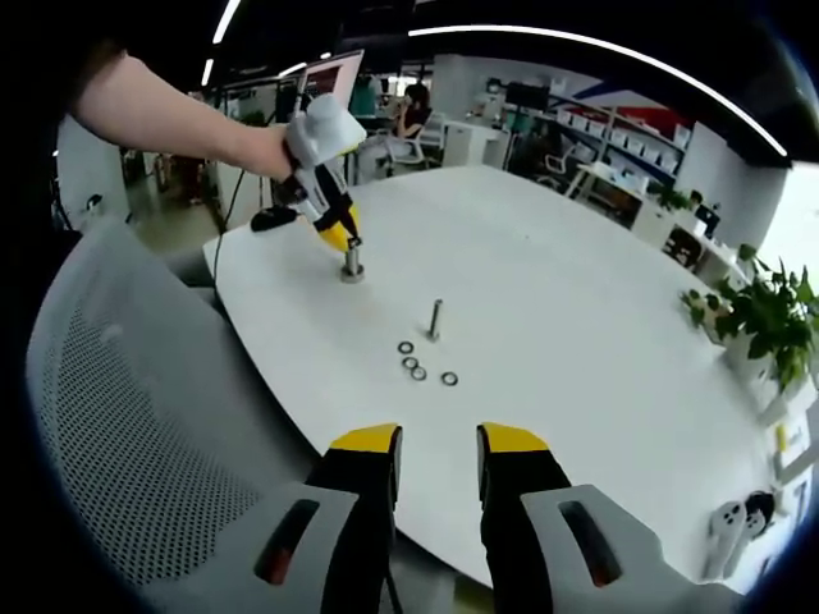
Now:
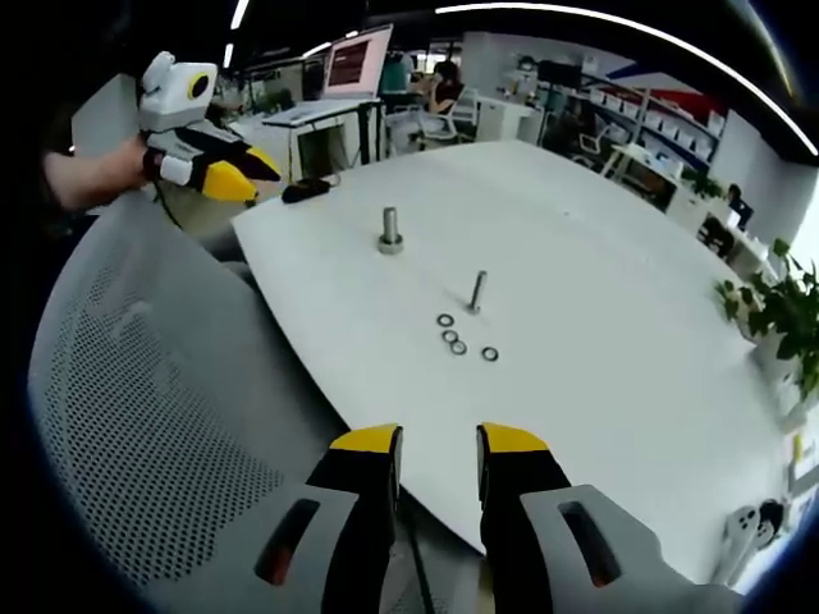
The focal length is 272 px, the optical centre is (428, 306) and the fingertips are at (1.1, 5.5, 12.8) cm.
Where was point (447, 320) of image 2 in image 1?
[407, 347]
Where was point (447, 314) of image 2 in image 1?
[407, 341]
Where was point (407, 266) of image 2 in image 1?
[368, 296]
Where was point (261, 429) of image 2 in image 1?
[232, 450]
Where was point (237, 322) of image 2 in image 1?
[206, 348]
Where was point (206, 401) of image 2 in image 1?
[179, 421]
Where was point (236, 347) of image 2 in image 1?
[206, 371]
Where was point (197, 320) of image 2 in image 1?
[169, 345]
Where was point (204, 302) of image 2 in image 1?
[175, 328]
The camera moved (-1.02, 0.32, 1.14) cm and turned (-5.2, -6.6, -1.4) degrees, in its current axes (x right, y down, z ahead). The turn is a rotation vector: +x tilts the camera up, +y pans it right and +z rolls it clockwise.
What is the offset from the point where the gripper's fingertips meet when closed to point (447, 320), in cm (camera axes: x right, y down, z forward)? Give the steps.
In image 1: (407, 347)
Lens distortion: small
Corrected for the turn = (407, 347) rotated by (5.2, 6.6, 1.4) degrees = (438, 322)
Disparity in x = 438 - 447 = -9 px, too small to triangulate
Depth ≈ 30.8 cm
Right of the camera = (x - centre x) × depth / focal length = (447 - 428) × 30.8 / 272 = 2.2 cm
Down from the camera = (y - centre y) × depth / focal length = (320 - 306) × 30.8 / 272 = 1.6 cm
From the fingertips = (right, down, depth) - fingertips = (2.2, 1.6, 30.8) - (1.1, 5.5, 12.8) = (1.1, -3.9, 18.0) cm
Between the fingers? no
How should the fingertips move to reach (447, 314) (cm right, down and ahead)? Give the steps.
In image 1: (407, 341)
Lens distortion: small
Corrected for the turn = (407, 341) rotated by (5.2, 6.6, 1.4) degrees = (438, 316)
Disparity in x = 438 - 447 = -9 px, too small to triangulate
Depth ≈ 31.5 cm
Right of the camera = (x - centre x) × depth / focal length = (447 - 428) × 31.5 / 272 = 2.2 cm
Down from the camera = (y - centre y) × depth / focal length = (314 - 306) × 31.5 / 272 = 0.9 cm
From the fingertips = (right, down, depth) - fingertips = (2.2, 0.9, 31.5) - (1.1, 5.5, 12.8) = (1.1, -4.6, 18.7) cm
Between the fingers? no
